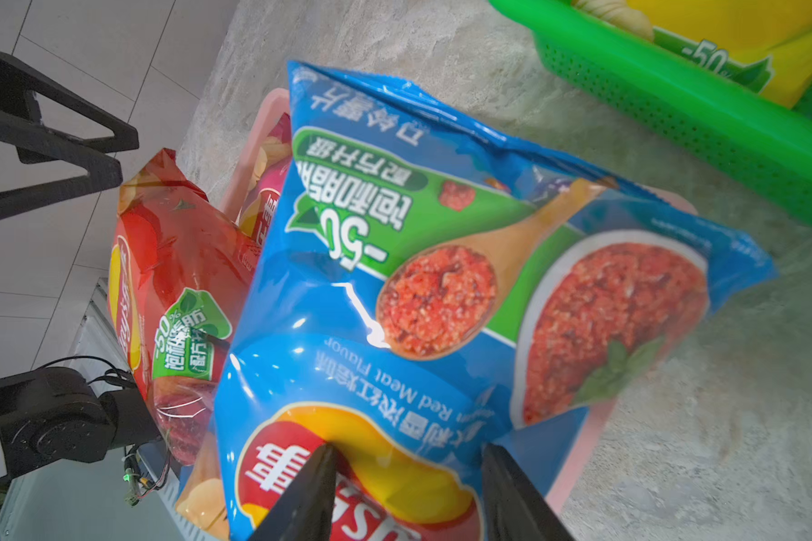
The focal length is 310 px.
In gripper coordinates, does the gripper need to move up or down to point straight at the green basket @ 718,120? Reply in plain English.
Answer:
In the gripper's frame, pointing straight at the green basket @ 718,120 requires the gripper to move up.
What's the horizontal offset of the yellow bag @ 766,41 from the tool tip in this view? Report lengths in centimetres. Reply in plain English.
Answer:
I need to move sideways to line up with the yellow bag @ 766,41, and the move is 16.9 cm right.
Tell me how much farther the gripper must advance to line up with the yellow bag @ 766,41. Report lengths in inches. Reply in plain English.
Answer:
Along the gripper's pointing direction, the yellow bag @ 766,41 lies ahead of the fingertips by 4.7 in.
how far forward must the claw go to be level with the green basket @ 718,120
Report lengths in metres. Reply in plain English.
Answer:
Along the gripper's pointing direction, the green basket @ 718,120 lies ahead of the fingertips by 0.092 m.
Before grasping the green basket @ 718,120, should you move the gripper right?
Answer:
yep
